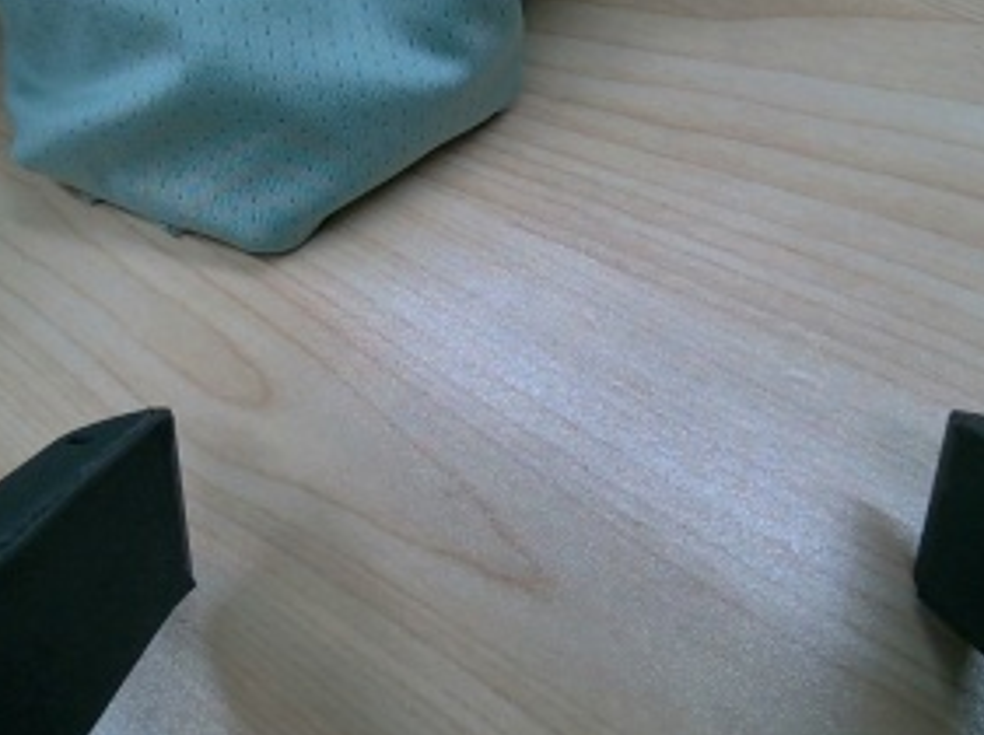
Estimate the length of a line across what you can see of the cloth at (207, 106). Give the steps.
Actual size ≈ 8.4 cm
Edge pixels: (8, 106), (502, 106)
Size in the image = 502 - 8 = 494 px
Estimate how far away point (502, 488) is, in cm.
10.6
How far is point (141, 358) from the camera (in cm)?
12.2
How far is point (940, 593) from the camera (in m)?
0.091
